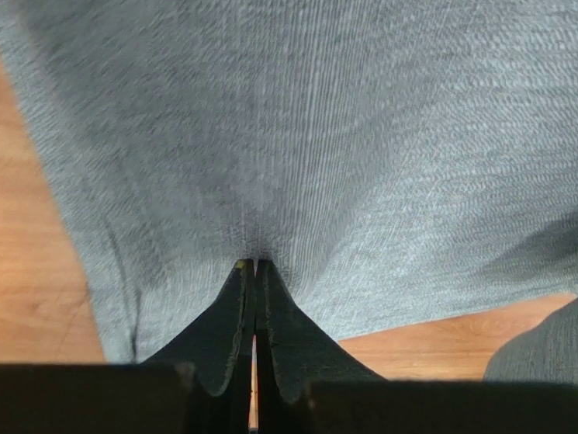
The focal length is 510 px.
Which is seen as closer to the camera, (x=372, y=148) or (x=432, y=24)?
(x=432, y=24)

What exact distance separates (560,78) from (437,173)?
38mm

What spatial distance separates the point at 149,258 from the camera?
0.15m

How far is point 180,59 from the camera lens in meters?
0.10

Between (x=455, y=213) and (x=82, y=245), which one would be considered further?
(x=455, y=213)

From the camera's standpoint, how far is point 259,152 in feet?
0.41

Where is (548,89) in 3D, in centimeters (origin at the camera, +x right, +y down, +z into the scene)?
(6.5, -3.2, 12.9)

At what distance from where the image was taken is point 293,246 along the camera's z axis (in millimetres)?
160

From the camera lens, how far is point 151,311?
174mm

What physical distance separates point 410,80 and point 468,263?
104mm

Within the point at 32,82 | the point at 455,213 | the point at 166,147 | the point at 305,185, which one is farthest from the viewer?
the point at 455,213

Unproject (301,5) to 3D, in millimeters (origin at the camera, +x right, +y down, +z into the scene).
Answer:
(2, -40, 94)

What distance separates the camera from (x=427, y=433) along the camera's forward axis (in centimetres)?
3.1

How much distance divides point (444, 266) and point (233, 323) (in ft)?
0.40

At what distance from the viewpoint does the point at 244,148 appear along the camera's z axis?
0.398 ft

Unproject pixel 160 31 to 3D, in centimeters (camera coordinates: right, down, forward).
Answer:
(-2.4, -3.4, 9.1)

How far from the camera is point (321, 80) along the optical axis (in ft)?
0.36

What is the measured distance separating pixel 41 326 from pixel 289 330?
0.11 meters

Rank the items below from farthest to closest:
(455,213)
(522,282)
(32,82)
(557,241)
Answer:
(522,282) > (557,241) > (455,213) > (32,82)

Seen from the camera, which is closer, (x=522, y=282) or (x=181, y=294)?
(x=181, y=294)

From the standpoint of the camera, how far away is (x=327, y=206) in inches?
5.82

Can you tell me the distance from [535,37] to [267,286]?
0.08 m

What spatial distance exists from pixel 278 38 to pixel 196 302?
107 mm
